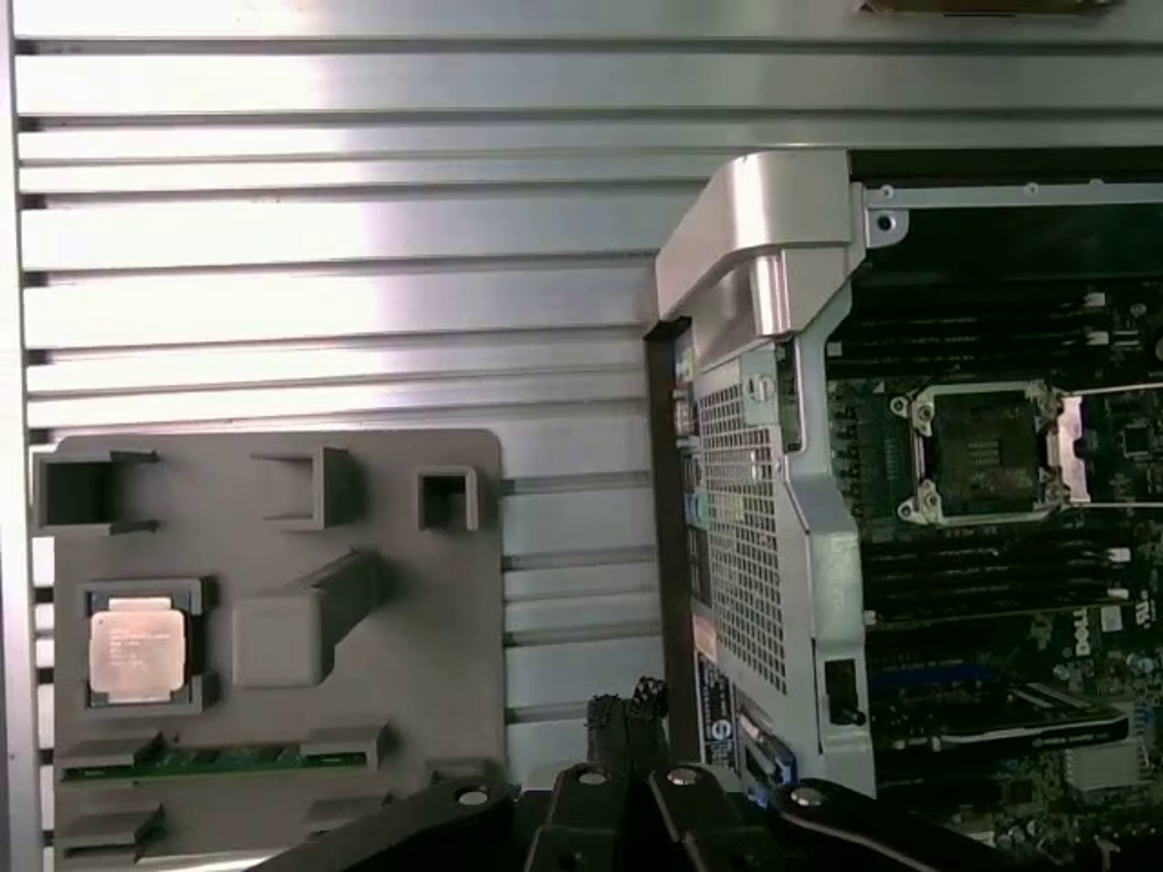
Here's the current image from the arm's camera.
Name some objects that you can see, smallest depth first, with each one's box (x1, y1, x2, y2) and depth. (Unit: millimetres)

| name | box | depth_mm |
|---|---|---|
| silver computer case | [656, 151, 874, 794] | 230 |
| green RAM module | [64, 745, 367, 783] | 336 |
| gray plastic tray | [35, 431, 505, 867] | 365 |
| black computer motherboard | [829, 280, 1163, 870] | 383 |

